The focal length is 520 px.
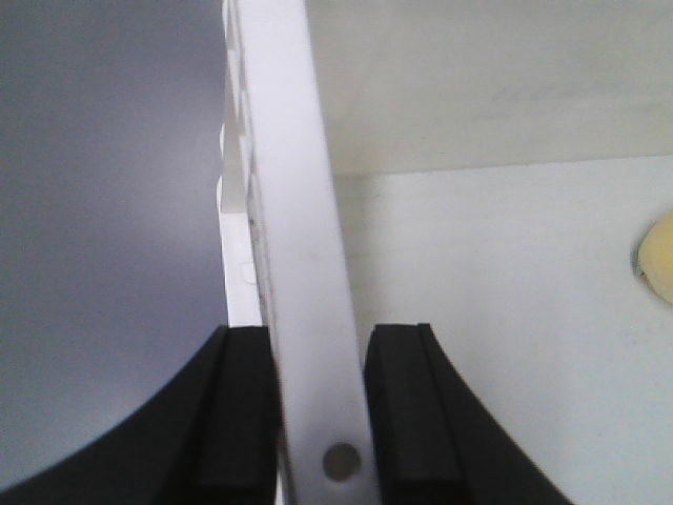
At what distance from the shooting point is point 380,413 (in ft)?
0.280

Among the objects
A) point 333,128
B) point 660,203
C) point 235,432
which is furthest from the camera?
point 660,203

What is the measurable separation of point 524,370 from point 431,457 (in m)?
0.292

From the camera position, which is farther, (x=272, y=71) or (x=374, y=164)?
(x=374, y=164)

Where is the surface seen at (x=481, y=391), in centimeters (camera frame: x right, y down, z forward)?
(9.8, 10.2, 32.8)

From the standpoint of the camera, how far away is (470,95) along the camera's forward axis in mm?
260

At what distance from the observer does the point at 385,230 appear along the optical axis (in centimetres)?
34.7

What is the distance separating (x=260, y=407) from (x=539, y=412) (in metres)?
0.300

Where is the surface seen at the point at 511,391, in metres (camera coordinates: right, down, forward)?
(0.119, 0.103, 0.331)

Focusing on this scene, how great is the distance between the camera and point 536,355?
1.117ft

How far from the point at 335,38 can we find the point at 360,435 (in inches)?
5.82

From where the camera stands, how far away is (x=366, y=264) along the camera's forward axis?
1.110 ft

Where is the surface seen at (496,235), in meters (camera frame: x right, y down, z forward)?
(0.119, 0.004, 0.358)

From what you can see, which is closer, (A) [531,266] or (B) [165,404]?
(B) [165,404]

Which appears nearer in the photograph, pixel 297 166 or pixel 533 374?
pixel 297 166

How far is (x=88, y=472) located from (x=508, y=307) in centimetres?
31.9

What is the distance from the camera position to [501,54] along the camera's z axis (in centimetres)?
22.2

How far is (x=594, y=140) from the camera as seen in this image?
34.9 cm

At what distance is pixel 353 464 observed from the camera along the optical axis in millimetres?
82

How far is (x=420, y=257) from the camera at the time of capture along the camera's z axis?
0.344 m

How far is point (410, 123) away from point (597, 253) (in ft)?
0.596

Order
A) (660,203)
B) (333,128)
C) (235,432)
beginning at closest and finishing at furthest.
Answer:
(235,432) → (333,128) → (660,203)

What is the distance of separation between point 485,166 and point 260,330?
0.980 feet
